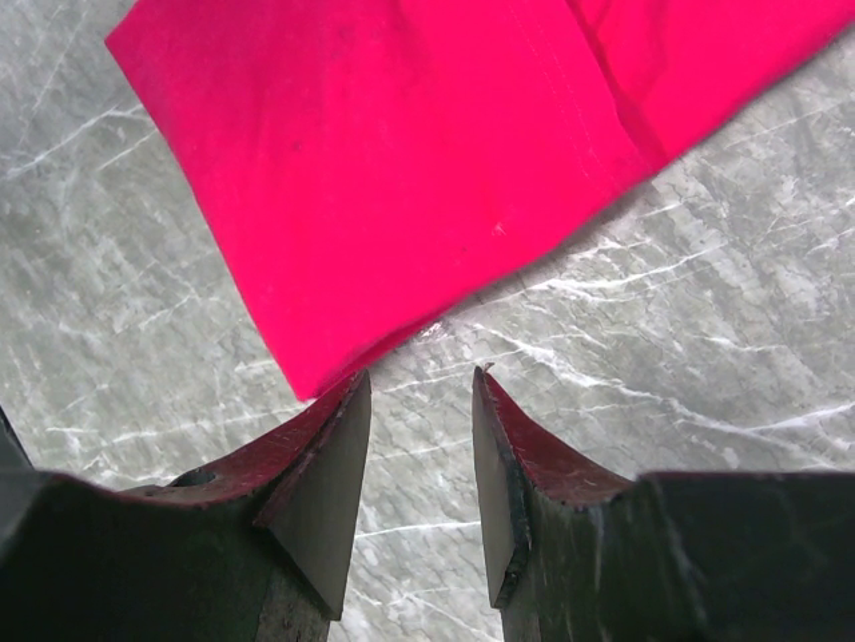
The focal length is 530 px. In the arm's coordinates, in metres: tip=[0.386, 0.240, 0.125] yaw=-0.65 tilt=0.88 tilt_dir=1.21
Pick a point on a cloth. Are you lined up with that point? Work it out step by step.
Cloth: pixel (384, 154)
Going straight down, the gripper lands at: (505, 347)
Gap right in the image ≈ -0.059 m
Gap up in the image ≈ 0.094 m
Image right, in the arm's axes = (cos(yaw), sin(yaw)) = (cos(-0.65), sin(-0.65)) = (0.796, -0.605)
Image up, in the arm's axes = (-sin(yaw), cos(yaw)) = (0.605, 0.796)
Move = gap right × image right + gap up × image up = -0.059 × (0.796, -0.605) + 0.094 × (0.605, 0.796) = (0.010, 0.111) m
New position = tip + move = (0.386, 0.240) + (0.010, 0.111) = (0.396, 0.351) m
Distance to move = √(0.010² + 0.111²) = 0.111 m
Lined up (within 0.02 m)? 0.111 ≥ 0.02, so no
